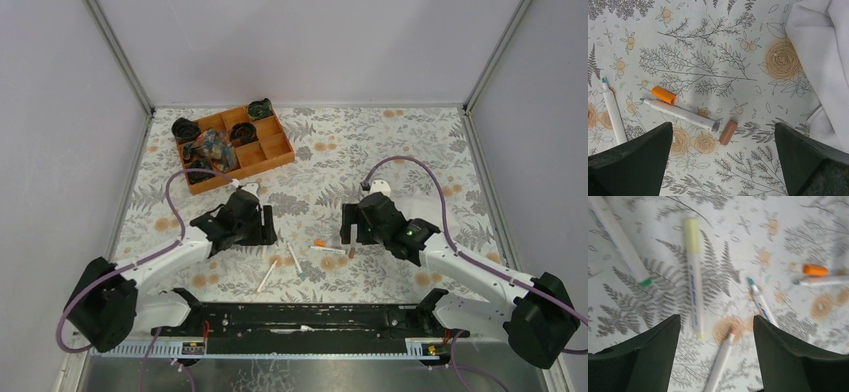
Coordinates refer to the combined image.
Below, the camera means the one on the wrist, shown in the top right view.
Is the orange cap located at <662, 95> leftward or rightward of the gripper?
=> It's left for the orange cap located at <662, 95>.
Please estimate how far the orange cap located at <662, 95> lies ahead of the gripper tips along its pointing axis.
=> Roughly 3.0 inches.
